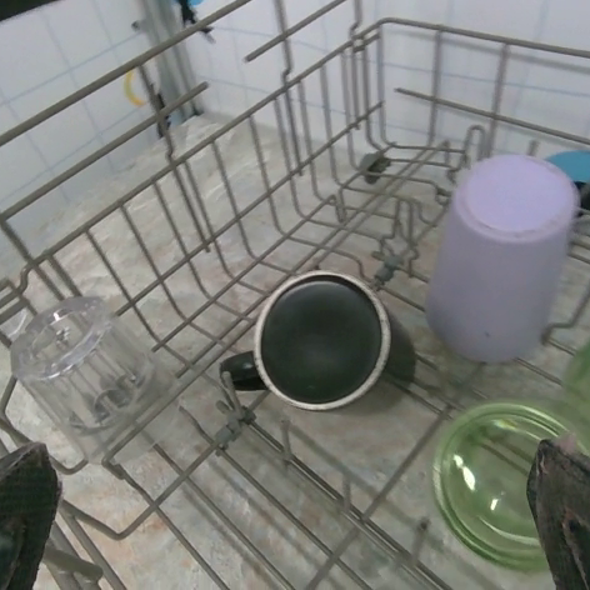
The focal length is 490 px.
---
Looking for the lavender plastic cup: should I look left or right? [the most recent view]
right

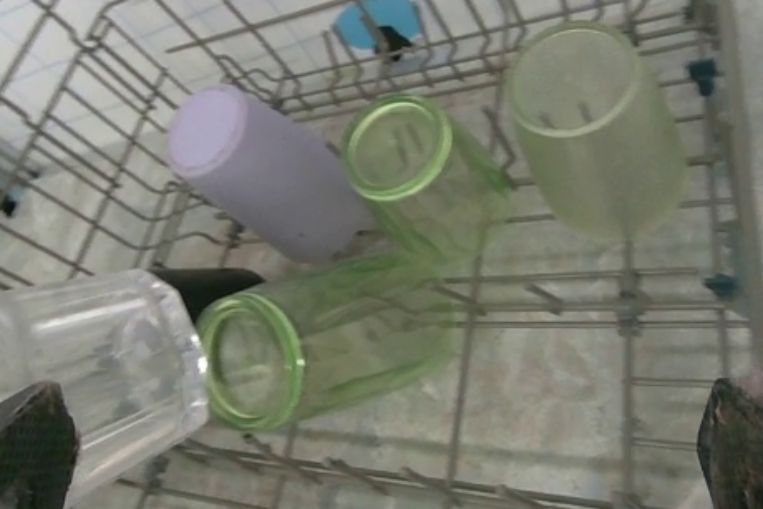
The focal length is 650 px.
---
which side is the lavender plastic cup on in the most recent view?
left

